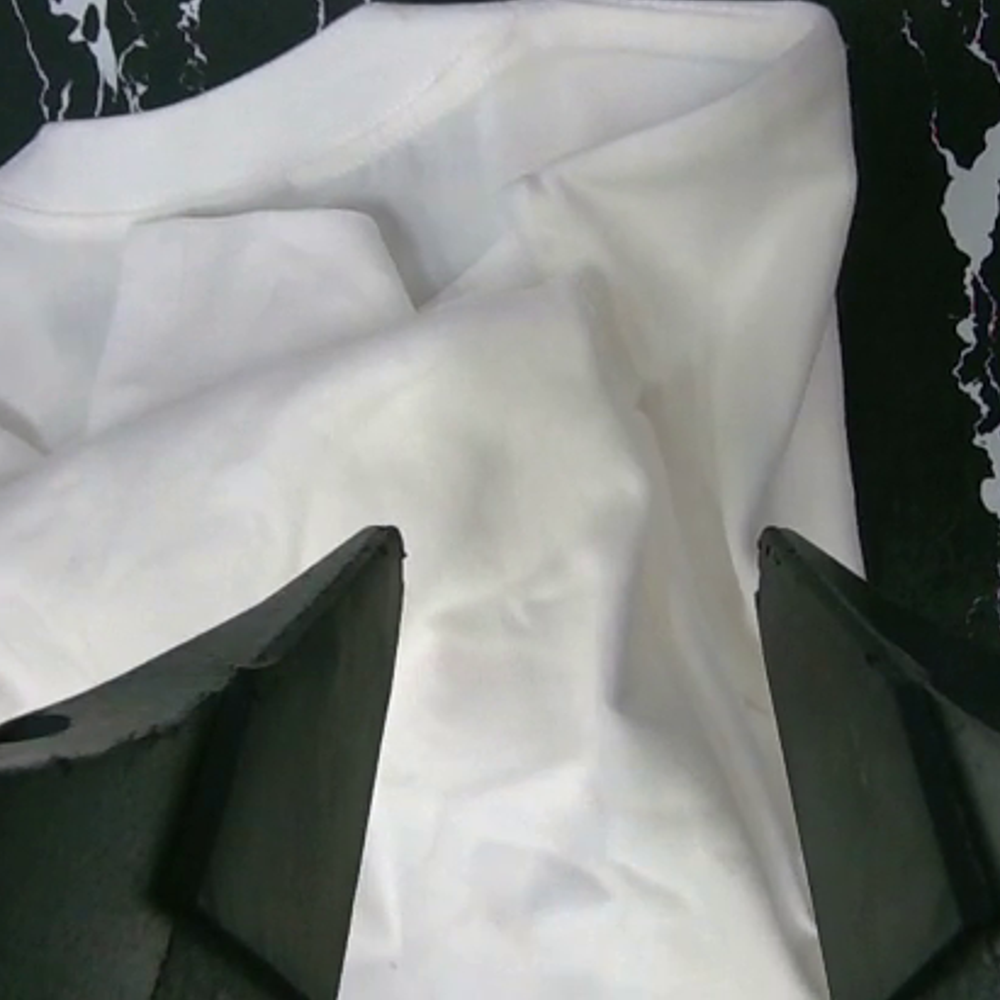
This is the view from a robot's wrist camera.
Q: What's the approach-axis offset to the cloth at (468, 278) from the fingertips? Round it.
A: Around 0.07 metres.
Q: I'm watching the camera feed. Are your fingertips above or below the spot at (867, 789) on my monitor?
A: Above.
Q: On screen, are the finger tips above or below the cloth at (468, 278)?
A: Below.
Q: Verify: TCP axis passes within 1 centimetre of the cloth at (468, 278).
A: No.
